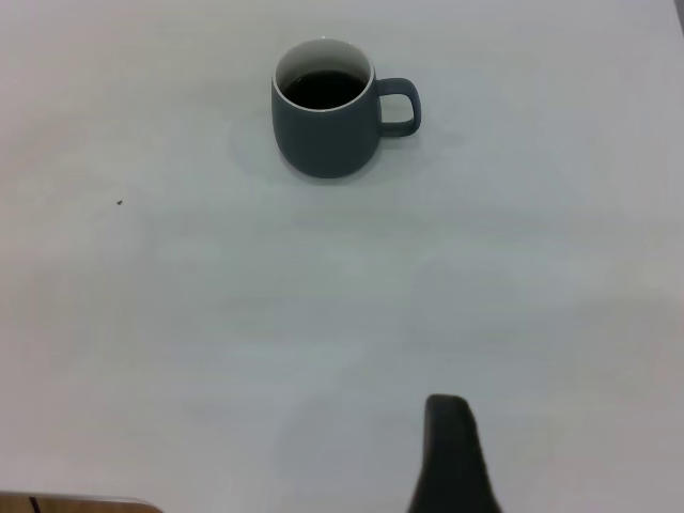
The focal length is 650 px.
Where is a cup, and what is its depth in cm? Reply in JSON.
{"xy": [326, 138], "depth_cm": 52.7}
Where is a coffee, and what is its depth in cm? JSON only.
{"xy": [322, 90], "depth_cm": 57.1}
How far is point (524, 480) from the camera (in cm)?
45.5
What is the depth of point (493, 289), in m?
0.527
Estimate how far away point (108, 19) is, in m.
0.684
